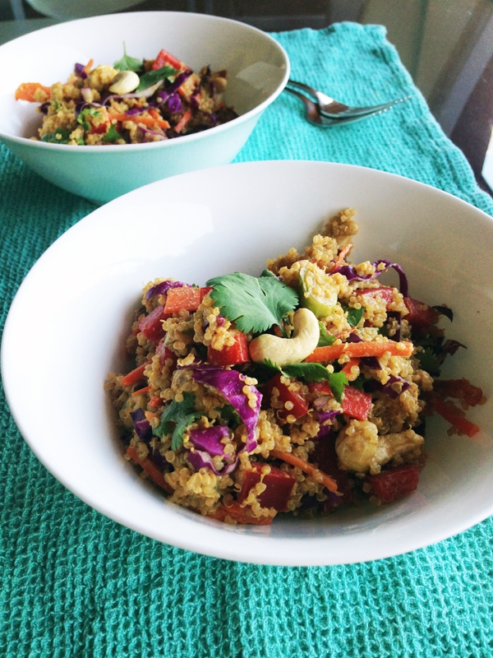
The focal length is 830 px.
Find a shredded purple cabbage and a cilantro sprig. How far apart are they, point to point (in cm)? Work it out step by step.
Shredded purple cabbage: pixel (232, 396), depth ≈ 30.2 cm
Cilantro sprig: pixel (252, 300), depth ≈ 32.7 cm
Gap in the image plane ≈ 3.6 cm
Depth gap = 32.7 − 30.2 = 2.5 cm
Straight-line distance = √(gap in the image plane² + depth gap²) = √(3.6² + 2.5²) = 4.4 cm
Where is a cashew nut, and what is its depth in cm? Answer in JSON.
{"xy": [372, 446], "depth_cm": 30.7}
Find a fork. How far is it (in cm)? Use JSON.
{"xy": [340, 108], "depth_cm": 54.1}
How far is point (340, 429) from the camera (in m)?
0.32
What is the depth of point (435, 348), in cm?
36.0
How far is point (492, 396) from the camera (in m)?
0.33
